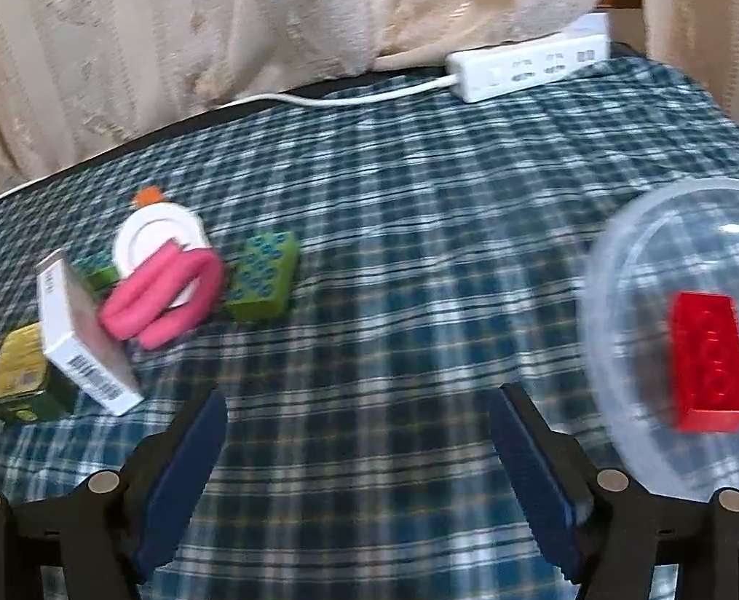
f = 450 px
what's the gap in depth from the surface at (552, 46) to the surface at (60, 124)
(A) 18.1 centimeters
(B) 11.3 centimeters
B
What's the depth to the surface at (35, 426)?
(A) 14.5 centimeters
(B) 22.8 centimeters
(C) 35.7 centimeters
B
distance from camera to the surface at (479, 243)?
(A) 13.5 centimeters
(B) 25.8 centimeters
B
